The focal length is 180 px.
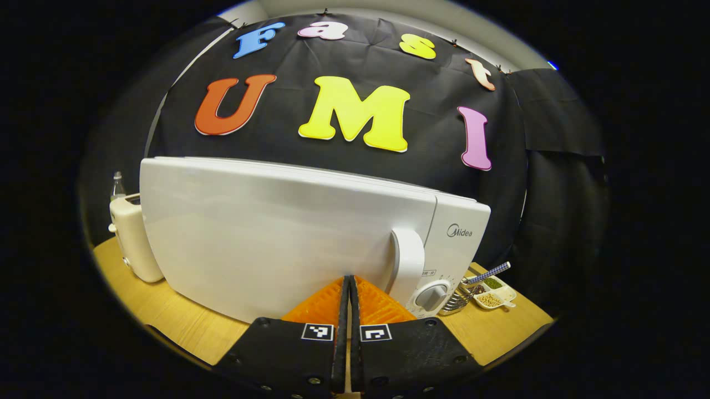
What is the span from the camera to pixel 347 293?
10.9cm

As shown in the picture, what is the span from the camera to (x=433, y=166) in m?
0.503

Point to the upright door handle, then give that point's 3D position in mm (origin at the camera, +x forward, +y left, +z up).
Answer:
[406, 265], at (109, -37, -48)

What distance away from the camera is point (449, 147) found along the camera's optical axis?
1.635 ft

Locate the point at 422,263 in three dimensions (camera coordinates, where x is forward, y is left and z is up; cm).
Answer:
(11.1, -4.9, -4.9)

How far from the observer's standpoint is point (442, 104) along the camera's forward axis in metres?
0.481

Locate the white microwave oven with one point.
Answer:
(310, 233)

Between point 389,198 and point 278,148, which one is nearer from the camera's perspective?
point 389,198

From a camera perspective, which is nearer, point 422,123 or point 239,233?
point 239,233

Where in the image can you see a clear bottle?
(117, 185)

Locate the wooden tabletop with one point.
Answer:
(183, 327)

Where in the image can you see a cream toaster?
[131, 239]

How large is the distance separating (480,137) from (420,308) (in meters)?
0.673

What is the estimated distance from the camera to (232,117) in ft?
1.337

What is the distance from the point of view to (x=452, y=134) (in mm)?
494

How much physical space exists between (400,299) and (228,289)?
6.24 inches

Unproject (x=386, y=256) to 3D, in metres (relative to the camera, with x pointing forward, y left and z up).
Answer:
(0.131, -0.026, -0.048)

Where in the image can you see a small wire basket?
[461,297]

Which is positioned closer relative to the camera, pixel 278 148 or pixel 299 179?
pixel 299 179

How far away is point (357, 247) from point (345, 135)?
0.426 meters

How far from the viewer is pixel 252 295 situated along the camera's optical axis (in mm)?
124

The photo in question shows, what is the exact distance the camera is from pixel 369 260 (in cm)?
13.0

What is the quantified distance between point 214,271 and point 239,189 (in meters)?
0.098
